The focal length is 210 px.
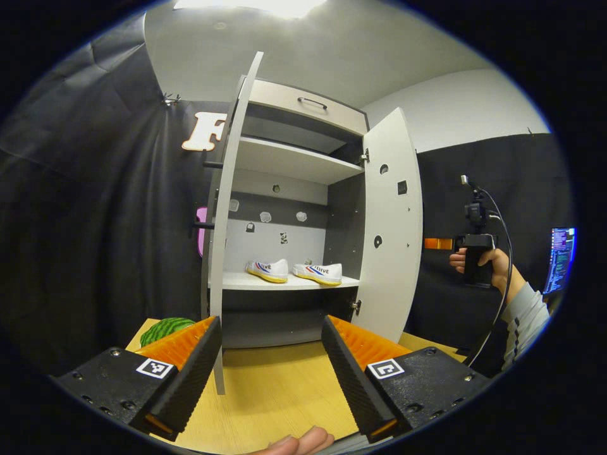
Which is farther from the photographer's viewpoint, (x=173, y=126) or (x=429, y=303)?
(x=429, y=303)

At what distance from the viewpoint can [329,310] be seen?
72.3cm

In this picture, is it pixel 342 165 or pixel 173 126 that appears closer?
pixel 342 165

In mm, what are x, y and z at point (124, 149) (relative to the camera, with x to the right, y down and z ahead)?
(-686, -365, 503)

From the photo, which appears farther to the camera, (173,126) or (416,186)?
(173,126)

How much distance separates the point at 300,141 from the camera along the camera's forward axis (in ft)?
2.523

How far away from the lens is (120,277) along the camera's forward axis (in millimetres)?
552

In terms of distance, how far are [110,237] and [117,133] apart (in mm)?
463

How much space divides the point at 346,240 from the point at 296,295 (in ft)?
1.066

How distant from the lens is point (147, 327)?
0.519 meters

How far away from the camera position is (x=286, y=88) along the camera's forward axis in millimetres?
554

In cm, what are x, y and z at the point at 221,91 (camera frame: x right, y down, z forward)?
(-54.1, -113.8, 106.5)

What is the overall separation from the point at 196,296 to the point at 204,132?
3.239ft

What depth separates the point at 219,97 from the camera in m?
1.055

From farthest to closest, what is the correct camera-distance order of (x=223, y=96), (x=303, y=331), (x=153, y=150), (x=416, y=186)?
(x=223, y=96)
(x=153, y=150)
(x=303, y=331)
(x=416, y=186)

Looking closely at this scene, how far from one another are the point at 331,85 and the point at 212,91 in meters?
1.243

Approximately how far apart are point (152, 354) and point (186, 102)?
4.482 feet

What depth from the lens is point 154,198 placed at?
0.773 metres

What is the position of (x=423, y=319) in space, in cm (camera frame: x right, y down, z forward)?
(94.9, 76.6, 118.1)

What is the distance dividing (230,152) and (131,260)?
815 mm

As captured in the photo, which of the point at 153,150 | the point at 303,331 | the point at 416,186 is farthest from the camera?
the point at 153,150

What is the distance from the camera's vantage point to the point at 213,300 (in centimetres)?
21.2

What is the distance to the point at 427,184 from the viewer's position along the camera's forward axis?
1319 mm
